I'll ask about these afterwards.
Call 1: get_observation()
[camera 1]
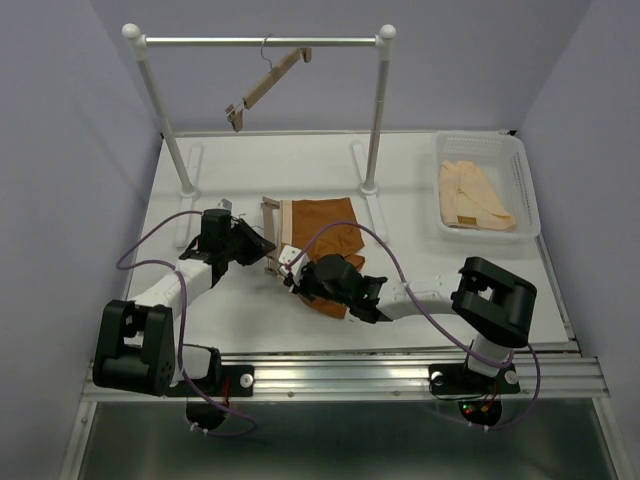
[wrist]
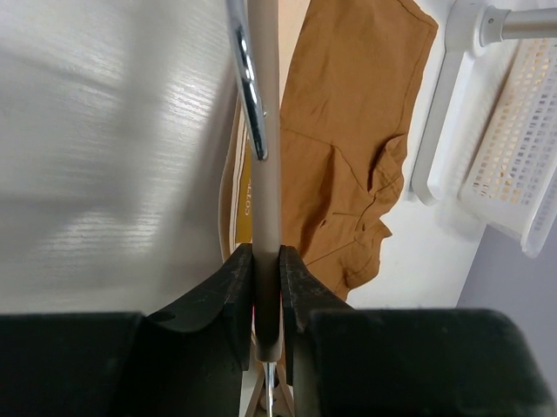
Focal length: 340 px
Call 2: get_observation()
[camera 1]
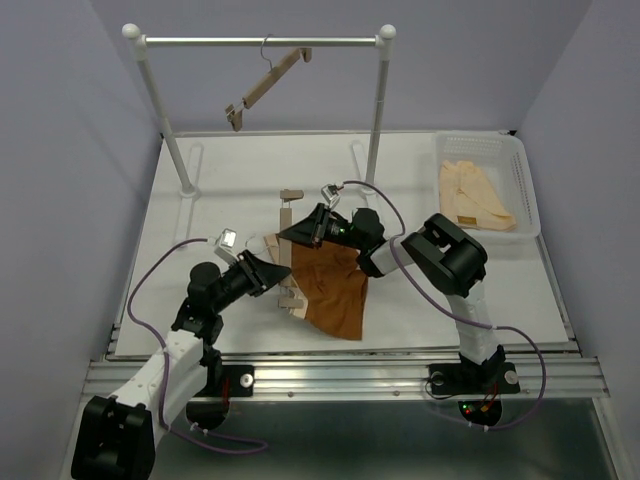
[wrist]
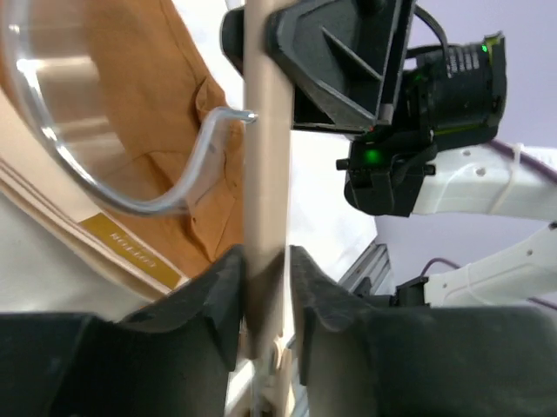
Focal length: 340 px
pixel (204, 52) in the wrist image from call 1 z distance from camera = 17 cm
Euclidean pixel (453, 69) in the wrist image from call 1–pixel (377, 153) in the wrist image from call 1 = 14 cm
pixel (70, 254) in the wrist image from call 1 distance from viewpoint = 16 cm
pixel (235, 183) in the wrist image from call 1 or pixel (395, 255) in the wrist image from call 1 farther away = pixel (395, 255) in the wrist image from call 1
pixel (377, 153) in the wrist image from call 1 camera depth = 31 cm
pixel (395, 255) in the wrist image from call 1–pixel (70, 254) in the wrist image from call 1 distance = 36 cm
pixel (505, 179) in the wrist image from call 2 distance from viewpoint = 29 cm
